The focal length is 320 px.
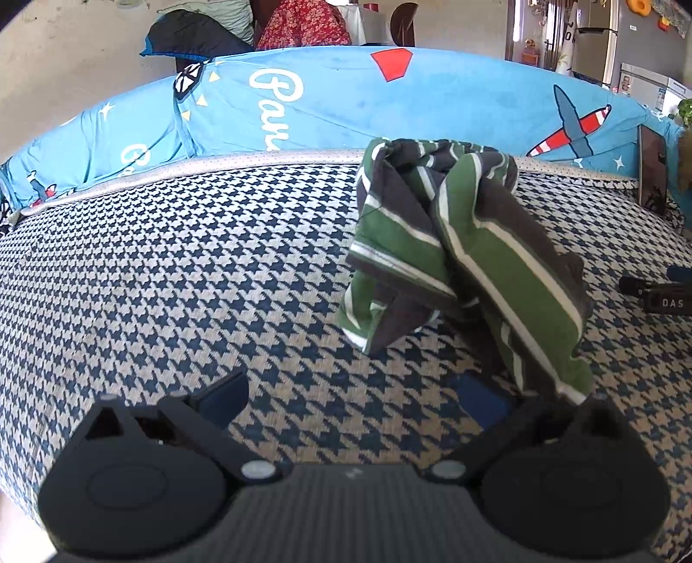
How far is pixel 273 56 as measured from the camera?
36.5cm

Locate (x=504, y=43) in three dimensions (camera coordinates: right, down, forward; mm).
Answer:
(1688, -2843, 2432)

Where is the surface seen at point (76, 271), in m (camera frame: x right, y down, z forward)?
(-0.360, -0.036, 0.303)

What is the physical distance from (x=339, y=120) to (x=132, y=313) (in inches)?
14.15

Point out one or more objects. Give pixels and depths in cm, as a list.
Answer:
- navy-and-cream houndstooth cushion (173, 277): 28.2 cm

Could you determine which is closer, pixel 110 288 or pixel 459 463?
pixel 459 463

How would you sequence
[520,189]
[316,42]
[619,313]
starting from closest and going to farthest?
[619,313], [520,189], [316,42]

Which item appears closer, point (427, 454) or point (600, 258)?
point (427, 454)

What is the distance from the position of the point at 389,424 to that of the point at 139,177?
548mm

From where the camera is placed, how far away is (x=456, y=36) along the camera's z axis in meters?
2.529

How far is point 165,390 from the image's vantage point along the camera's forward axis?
7.91 inches

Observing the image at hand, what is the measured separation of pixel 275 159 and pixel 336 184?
12.0cm

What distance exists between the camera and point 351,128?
40.9cm

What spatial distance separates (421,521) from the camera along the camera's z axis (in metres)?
0.045

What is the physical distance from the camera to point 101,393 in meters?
0.196

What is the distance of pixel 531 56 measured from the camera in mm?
3326

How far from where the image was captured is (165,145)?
1.385ft

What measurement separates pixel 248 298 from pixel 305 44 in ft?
4.112
